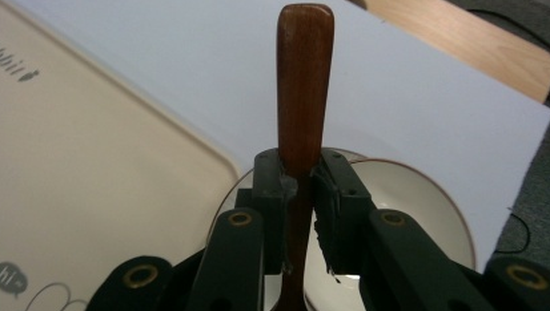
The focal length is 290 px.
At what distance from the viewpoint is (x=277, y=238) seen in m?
0.077

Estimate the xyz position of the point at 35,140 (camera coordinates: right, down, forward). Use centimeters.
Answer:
(-22.5, -1.4, 26.7)

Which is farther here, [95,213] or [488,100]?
[488,100]

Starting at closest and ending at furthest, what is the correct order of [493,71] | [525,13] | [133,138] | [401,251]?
[401,251] < [133,138] < [493,71] < [525,13]

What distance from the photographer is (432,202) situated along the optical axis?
197 millimetres

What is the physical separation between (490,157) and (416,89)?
9.6 cm

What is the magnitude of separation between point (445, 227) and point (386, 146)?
0.103 m

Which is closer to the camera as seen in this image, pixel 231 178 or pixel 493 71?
pixel 231 178

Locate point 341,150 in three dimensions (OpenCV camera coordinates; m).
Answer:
(0.063, -0.004, 0.277)

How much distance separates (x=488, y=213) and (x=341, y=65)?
0.651 feet

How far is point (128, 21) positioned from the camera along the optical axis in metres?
0.319

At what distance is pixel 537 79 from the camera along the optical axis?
33.7cm

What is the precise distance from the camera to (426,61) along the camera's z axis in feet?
1.031

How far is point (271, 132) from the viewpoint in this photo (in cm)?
28.1

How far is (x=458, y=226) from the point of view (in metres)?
0.188

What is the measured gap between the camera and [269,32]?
32.0 centimetres

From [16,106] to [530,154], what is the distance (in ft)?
1.647
